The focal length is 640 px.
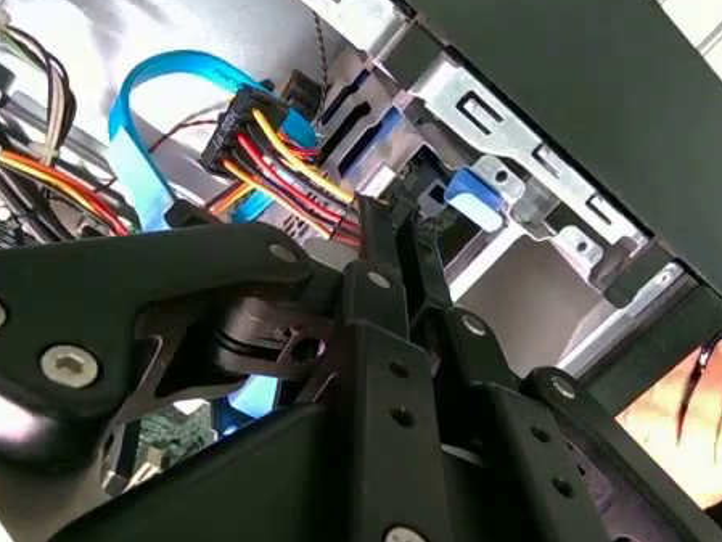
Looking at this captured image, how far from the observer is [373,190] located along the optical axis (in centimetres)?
18.1

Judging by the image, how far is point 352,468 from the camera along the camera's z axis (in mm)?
71

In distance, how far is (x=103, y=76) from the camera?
0.955ft

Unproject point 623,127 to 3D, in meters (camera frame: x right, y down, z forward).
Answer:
(0.063, -0.034, 0.154)

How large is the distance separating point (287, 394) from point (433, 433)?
0.123 feet

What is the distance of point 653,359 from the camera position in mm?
193

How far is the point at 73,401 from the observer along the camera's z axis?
0.212 ft

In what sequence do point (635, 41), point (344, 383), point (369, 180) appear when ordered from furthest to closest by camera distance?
point (369, 180), point (635, 41), point (344, 383)

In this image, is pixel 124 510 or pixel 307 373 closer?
pixel 124 510

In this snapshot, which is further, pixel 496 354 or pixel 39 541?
pixel 496 354

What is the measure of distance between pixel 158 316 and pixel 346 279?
40 millimetres

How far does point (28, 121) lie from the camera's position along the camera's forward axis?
0.290m

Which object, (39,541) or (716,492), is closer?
(39,541)

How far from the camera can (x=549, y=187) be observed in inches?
6.49

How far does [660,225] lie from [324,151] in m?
0.116

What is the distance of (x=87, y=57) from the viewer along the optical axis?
286mm

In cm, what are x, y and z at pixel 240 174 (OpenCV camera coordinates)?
(-3.1, -2.5, 16.5)

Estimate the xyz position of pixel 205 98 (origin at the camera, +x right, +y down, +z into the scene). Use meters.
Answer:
(-0.075, -0.082, 0.304)

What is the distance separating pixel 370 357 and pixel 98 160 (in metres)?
0.261

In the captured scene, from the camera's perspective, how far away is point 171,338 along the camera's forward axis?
95mm

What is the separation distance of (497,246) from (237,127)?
8.1 centimetres

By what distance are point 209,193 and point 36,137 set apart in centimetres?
8.5

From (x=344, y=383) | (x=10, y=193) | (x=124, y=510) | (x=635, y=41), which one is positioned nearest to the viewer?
(x=124, y=510)
